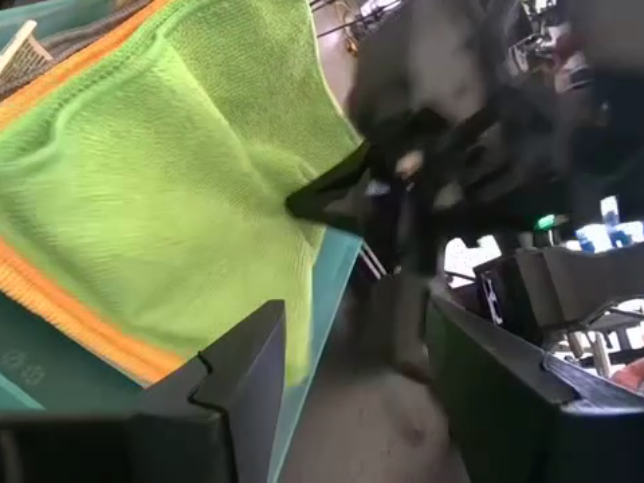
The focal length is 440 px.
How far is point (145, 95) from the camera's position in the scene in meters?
0.18

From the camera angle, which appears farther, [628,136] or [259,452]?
[628,136]

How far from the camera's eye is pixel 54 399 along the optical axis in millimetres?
171

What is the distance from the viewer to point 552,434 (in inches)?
2.31

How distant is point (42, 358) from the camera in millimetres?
173

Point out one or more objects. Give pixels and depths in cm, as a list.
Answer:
- yellow-orange towel [14,274]: 13.6 cm
- lime green towel [141,201]: 17.3 cm

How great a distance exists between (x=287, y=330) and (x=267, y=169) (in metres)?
0.09

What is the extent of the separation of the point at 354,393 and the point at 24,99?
29.2 centimetres

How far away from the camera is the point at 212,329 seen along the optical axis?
191mm

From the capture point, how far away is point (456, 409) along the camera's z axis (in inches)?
3.48

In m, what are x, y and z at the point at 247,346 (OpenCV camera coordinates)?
(-0.013, 0.019, 0.078)

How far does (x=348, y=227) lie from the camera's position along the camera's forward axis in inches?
9.11

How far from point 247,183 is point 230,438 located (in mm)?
183

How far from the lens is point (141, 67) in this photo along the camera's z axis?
0.17 m

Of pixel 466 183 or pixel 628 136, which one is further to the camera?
pixel 466 183

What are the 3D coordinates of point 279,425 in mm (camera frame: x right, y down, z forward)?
(-18, 80, 187)

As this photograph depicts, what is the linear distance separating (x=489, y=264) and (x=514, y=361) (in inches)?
13.94
